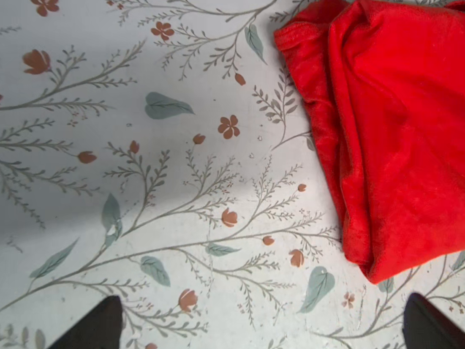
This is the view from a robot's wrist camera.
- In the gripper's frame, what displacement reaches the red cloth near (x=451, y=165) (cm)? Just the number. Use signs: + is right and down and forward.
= (16, 3, 14)
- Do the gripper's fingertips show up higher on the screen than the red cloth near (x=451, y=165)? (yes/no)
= No
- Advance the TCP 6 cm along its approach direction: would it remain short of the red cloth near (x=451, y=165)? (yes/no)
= Yes
